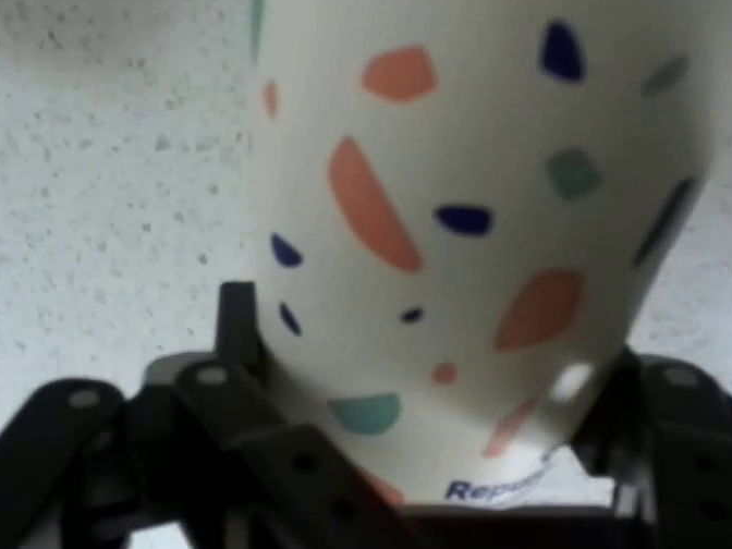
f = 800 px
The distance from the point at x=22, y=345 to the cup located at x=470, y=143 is 198 mm.
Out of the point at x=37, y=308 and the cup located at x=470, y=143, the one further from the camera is the point at x=37, y=308.
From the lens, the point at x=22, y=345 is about 244 mm away.
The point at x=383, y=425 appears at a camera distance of 131 mm.
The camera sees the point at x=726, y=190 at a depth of 254 mm.
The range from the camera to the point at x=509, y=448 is 137 mm.
